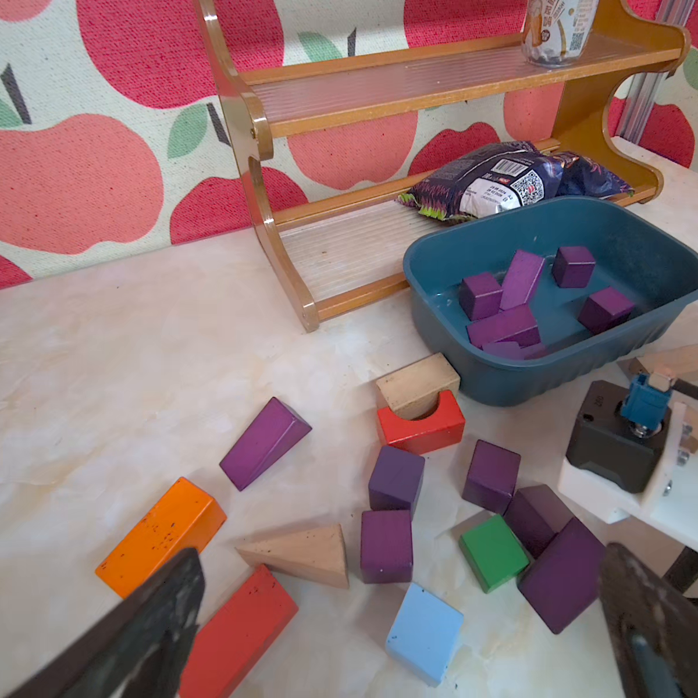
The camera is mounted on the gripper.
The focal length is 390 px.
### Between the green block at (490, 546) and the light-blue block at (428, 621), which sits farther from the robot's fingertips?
the green block

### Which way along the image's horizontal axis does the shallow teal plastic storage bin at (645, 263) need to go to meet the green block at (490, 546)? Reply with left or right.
left

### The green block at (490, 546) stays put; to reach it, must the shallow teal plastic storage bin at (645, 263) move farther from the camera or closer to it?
closer

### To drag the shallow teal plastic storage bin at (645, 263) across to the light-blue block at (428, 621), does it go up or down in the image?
down

